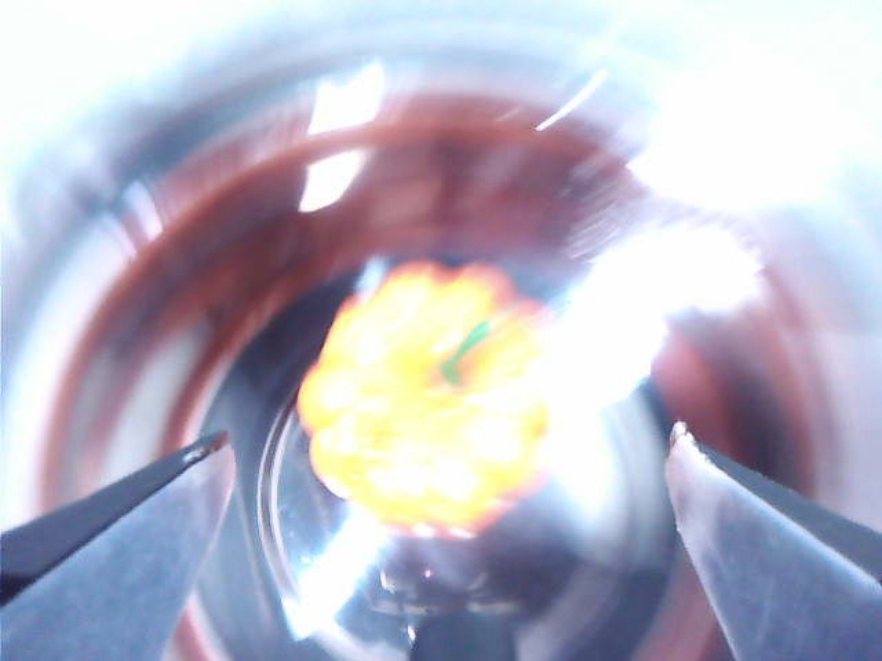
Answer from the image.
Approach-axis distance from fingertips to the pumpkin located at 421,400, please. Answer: approximately 4.0 centimetres
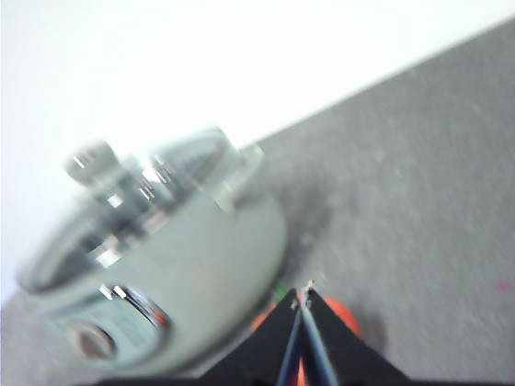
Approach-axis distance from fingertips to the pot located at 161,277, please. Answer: approximately 17.5 centimetres
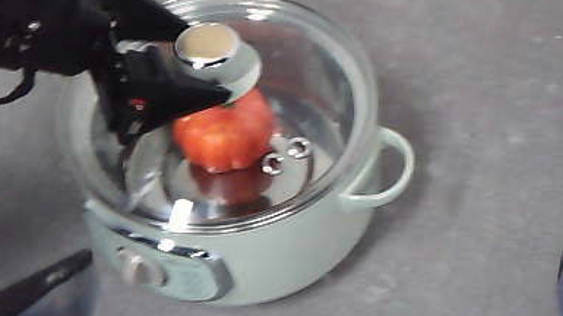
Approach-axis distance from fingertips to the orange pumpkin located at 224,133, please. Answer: approximately 38.4 centimetres
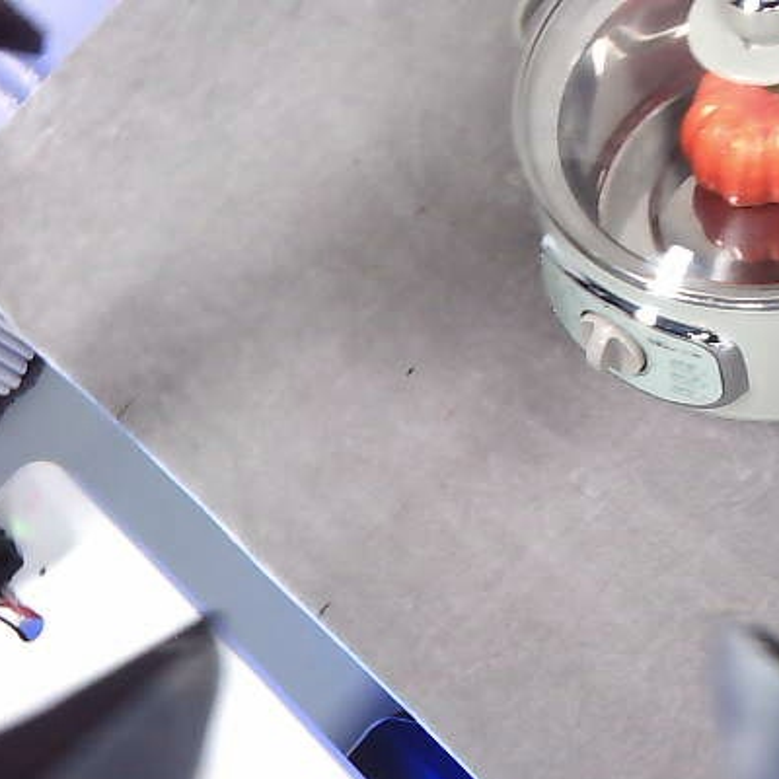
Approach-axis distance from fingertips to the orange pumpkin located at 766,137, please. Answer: approximately 33.9 centimetres
